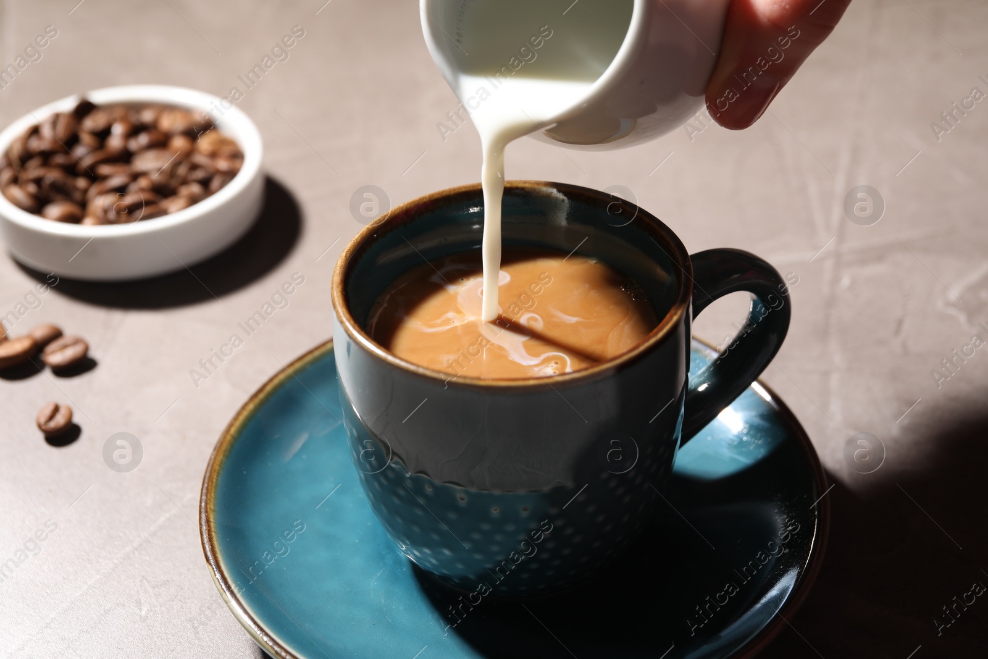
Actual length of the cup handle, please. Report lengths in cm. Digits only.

4.8

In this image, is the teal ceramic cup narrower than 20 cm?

yes

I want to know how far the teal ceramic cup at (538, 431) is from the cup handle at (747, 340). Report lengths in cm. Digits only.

7.0

